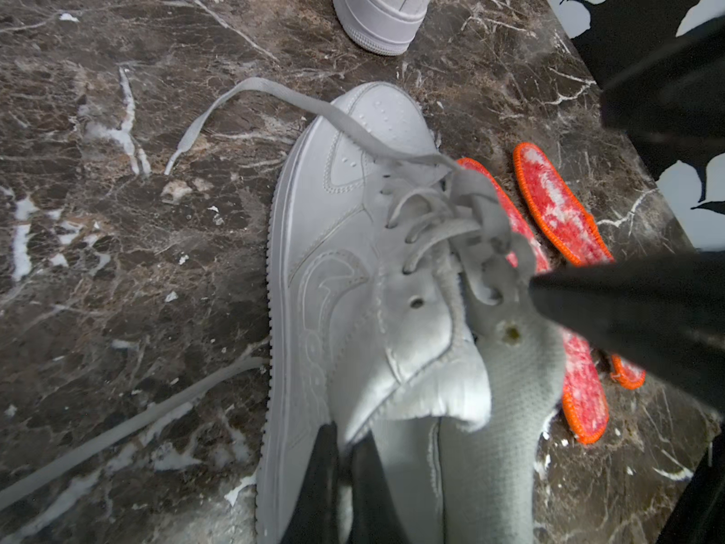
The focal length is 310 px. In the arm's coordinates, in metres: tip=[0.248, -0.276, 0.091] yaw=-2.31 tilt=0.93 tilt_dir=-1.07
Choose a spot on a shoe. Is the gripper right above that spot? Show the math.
Shoe: pixel (379, 23)
Going straight down, the gripper lands at: (311, 429)
Gap right in the image ≈ 0.058 m
Gap up in the image ≈ 0.283 m
Image right, in the arm's axes = (cos(yaw), sin(yaw)) = (cos(-2.31), sin(-2.31)) = (-0.674, -0.739)
Image up, in the arm's axes = (-sin(yaw), cos(yaw)) = (0.739, -0.674)
Move = gap right × image right + gap up × image up = 0.058 × (-0.674, -0.739) + 0.283 × (0.739, -0.674) = (0.170, -0.234) m
Goal = tip + move = (0.248, -0.276) + (0.170, -0.234) = (0.418, -0.510) m
Length of the move = √(0.170² + (-0.234)²) = 0.289 m
Lined up (within 0.02 m)? 0.289 ≥ 0.02, so no
